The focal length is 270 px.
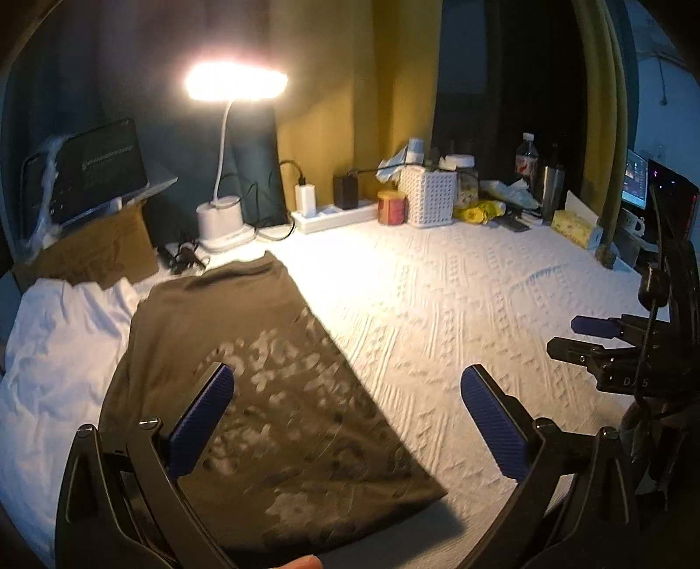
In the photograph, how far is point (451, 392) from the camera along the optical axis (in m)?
0.217

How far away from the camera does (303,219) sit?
49.4 centimetres

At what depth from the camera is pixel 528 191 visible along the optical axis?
0.593 m

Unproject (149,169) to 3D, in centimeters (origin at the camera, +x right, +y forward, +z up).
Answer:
(-32.7, 32.2, 19.8)

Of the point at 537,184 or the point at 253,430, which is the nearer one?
the point at 253,430

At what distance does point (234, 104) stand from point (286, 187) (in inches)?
7.92

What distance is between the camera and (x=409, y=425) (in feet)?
0.636

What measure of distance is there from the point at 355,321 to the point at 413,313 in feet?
0.230

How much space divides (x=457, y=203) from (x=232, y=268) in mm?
459

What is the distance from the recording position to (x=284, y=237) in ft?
1.614

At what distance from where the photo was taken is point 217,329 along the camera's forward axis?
0.259 meters

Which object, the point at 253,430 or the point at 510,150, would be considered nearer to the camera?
the point at 253,430

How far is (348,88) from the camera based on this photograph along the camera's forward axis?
393 millimetres

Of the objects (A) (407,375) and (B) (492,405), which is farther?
(A) (407,375)

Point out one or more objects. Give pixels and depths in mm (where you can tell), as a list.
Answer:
- white perforated basket [427, 197]: 484 mm
- red tin [392, 208]: 511 mm
- yellow tissue box [573, 227]: 457 mm
- folded olive-brown shirt [263, 385]: 209 mm
- cardboard box [92, 249]
- power strip [333, 219]: 512 mm

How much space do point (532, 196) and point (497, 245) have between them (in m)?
0.302

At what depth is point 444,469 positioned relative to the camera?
6.27 inches

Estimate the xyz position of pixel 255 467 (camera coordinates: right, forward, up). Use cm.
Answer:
(-6.3, 14.5, -12.0)
